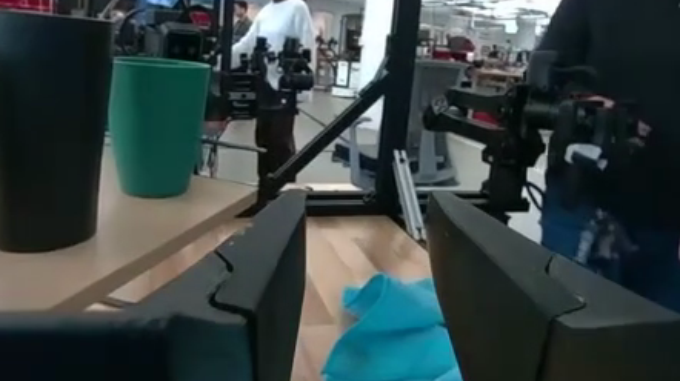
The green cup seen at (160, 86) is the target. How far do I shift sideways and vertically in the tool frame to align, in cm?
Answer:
13.0 cm left / 3.7 cm down
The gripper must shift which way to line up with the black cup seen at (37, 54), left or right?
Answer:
left
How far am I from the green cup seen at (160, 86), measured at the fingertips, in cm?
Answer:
27.7 cm
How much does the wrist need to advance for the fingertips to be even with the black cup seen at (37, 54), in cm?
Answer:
14.4 cm
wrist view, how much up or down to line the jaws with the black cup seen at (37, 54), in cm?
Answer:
0.7 cm up
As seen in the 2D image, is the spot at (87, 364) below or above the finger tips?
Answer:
below
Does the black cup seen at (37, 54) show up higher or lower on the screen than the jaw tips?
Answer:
higher
